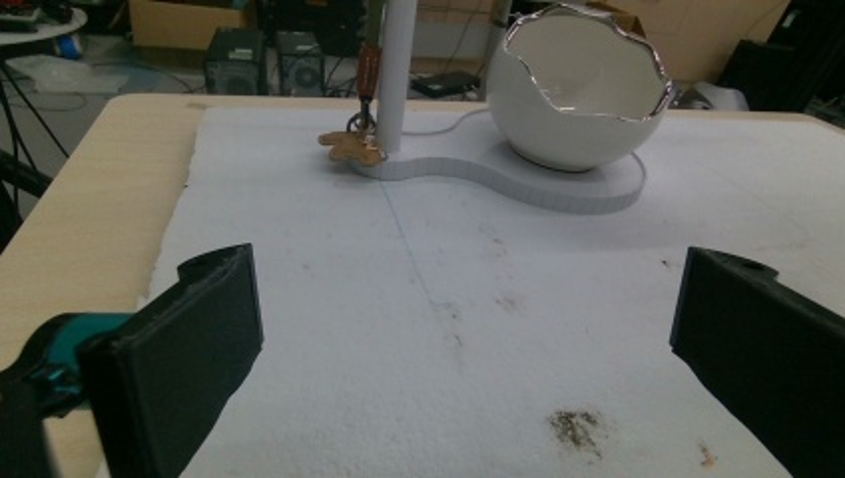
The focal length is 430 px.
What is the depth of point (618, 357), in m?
0.218
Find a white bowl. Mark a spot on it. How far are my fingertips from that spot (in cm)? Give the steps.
Where the fingertips would meet: pixel (459, 267), depth ≈ 11.4 cm
White bowl: pixel (578, 84), depth ≈ 38.2 cm
Ahead = object depth − fingertip depth = 38.2 − 11.4 = 26.8 cm
Right of the fingertips ≈ 12.9 cm
Down from the fingertips ≈ -14.4 cm
Distance = √(ahead² + right² + down²) = √(26.8² + 12.9² + (-14.4)²) = 33.0 cm
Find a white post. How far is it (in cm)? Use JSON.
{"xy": [389, 112], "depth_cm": 31.3}
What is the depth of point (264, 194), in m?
0.289
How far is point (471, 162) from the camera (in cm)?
33.4
